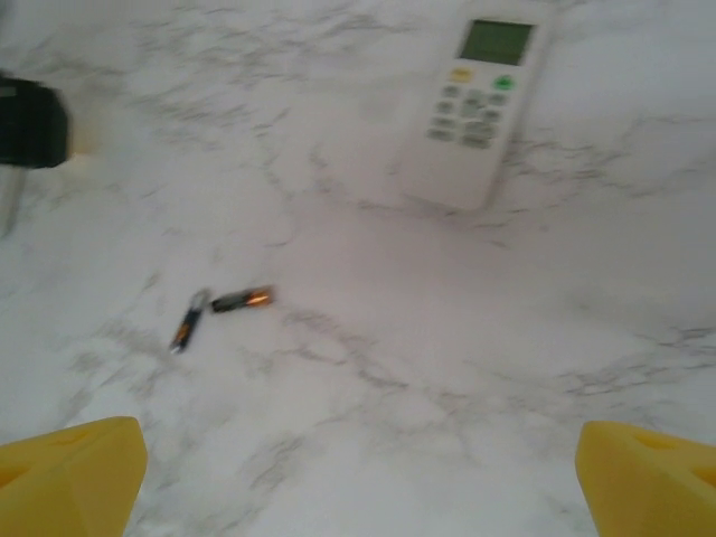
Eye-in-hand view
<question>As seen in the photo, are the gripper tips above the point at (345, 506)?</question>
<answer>Yes</answer>
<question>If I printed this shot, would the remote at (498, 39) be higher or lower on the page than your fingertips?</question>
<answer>Higher</answer>
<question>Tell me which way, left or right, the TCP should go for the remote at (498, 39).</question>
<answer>Right</answer>
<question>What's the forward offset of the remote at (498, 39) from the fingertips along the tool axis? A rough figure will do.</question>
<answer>Approx. 0.22 m</answer>
